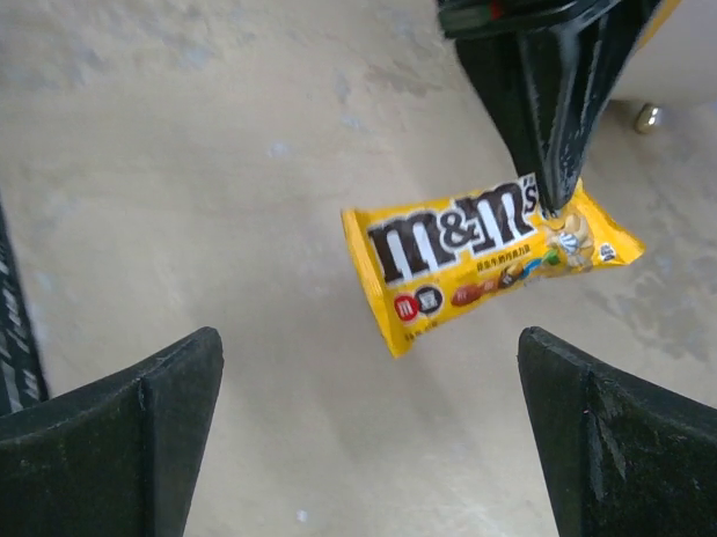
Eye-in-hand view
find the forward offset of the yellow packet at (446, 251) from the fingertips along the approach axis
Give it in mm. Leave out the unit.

61

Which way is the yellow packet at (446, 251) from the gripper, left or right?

right

